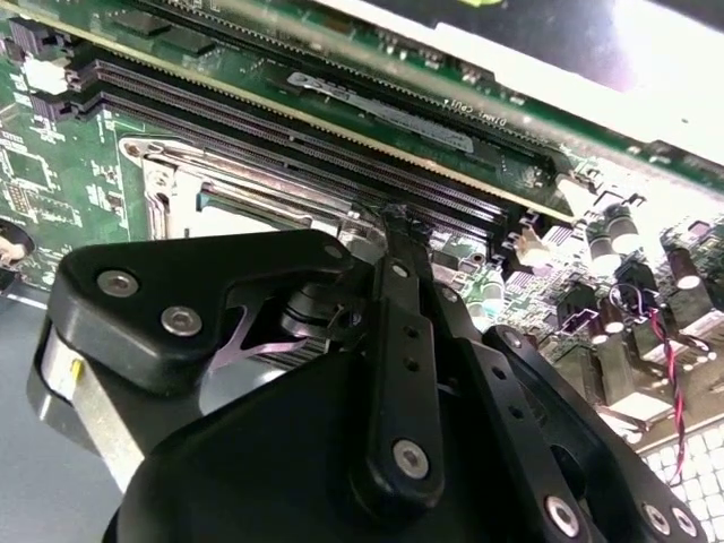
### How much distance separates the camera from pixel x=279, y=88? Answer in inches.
4.0 in

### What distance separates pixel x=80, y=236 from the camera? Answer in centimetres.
19.5 cm

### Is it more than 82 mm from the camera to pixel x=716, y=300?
yes

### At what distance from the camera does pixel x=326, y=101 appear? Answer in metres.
0.105 m

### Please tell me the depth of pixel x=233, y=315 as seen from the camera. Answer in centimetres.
9.6 cm

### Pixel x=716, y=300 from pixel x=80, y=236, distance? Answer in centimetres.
24.3 cm

